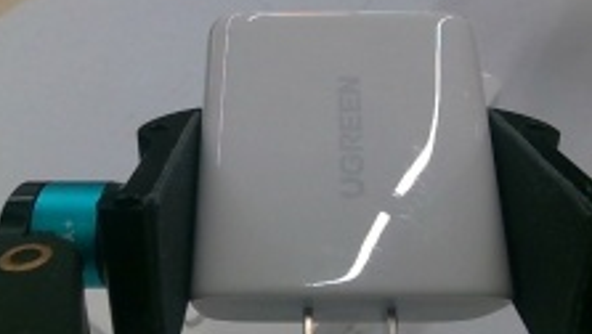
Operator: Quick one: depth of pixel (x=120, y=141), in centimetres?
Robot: 33.2 centimetres
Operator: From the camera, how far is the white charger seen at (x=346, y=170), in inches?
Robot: 3.1 inches
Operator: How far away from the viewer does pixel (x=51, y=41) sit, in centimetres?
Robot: 41.6 centimetres
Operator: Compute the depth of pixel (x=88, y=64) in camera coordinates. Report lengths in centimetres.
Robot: 39.0 centimetres
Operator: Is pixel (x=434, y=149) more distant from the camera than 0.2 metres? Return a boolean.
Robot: False
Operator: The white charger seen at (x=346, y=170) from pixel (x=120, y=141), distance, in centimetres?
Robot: 27.7 centimetres
